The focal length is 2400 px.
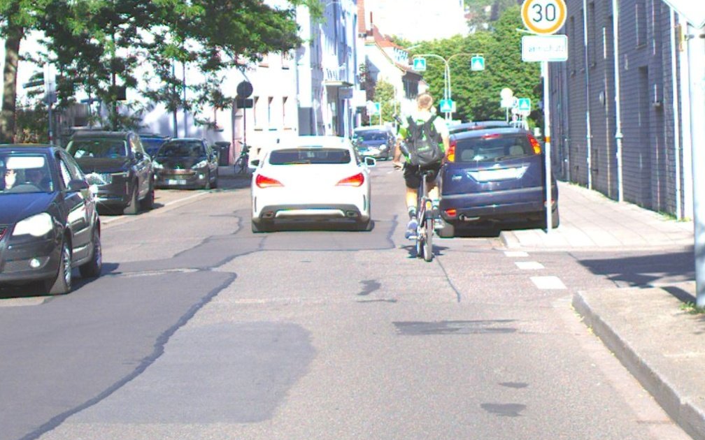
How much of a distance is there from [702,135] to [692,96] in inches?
52.8

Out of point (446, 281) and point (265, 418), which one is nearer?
point (265, 418)

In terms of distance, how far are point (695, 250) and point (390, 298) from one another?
6492mm

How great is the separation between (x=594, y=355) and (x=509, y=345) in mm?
915

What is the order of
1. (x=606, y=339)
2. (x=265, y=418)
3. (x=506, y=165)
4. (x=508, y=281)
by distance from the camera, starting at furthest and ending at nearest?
(x=506, y=165), (x=508, y=281), (x=606, y=339), (x=265, y=418)

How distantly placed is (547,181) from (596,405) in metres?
19.7

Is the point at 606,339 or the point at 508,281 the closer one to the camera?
the point at 606,339

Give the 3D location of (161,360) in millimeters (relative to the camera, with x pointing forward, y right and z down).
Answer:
(16455, -1310, 959)

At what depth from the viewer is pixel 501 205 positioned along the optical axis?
109ft

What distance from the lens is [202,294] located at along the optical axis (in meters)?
22.3

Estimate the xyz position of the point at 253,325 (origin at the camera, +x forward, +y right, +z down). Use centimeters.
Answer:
(1897, -78, 83)

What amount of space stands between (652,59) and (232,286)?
18.6m

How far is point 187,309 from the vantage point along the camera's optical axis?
2034 centimetres

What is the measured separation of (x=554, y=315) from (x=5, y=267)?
572 cm

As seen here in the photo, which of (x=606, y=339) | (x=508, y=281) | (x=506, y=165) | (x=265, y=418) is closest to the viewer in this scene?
(x=265, y=418)

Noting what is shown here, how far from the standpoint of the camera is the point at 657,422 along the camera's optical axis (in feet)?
42.0

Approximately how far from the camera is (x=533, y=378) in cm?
1489

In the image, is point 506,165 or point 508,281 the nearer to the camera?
point 508,281

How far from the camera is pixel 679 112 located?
36165 mm

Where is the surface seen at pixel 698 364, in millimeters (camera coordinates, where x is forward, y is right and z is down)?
(14249, 2051, 854)

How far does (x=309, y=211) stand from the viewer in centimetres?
3437

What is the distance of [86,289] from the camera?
23.1m

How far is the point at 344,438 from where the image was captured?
1246cm
